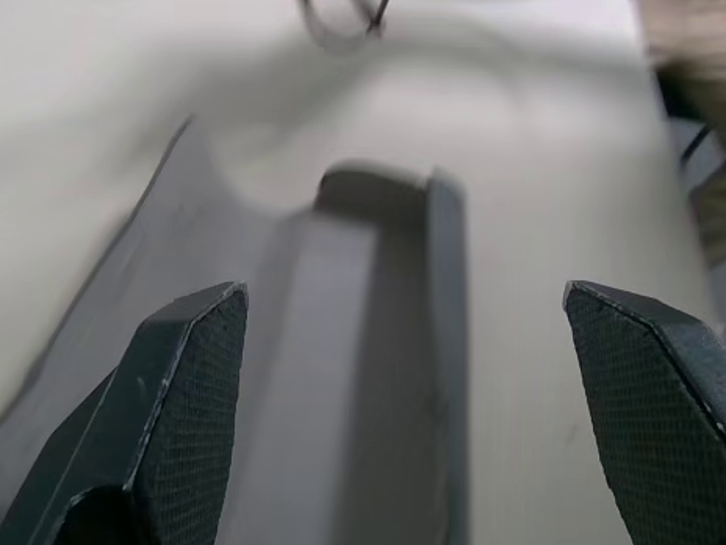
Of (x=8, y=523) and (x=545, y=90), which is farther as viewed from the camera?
(x=545, y=90)

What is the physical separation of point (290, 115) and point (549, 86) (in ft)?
0.497

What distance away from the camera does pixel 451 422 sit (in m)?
0.186

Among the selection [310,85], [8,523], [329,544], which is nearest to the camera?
[8,523]

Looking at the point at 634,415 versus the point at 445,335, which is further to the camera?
the point at 445,335

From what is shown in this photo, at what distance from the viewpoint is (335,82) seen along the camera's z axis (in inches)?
12.91

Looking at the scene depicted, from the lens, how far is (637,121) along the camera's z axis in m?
0.331

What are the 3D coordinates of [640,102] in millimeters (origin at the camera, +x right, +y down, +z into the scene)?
(156, -96, 345)

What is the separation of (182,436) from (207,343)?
0.015m

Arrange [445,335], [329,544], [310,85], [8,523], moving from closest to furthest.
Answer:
[8,523]
[329,544]
[445,335]
[310,85]

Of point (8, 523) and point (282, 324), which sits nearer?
point (8, 523)

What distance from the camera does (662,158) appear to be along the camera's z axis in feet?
1.010

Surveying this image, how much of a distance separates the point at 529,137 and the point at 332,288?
147 millimetres

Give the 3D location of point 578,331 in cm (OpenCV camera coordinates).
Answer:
(3.6, 1.0, 10.4)

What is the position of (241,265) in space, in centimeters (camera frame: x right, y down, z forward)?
(-4.4, -0.3, 22.6)

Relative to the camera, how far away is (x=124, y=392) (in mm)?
67

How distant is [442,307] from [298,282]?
62 millimetres

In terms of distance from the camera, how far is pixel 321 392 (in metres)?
0.193

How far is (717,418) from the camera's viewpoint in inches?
2.52

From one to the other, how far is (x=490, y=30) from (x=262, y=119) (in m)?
0.181

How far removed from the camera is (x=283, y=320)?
0.211 meters

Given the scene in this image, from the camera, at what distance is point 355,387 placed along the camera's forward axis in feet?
0.636
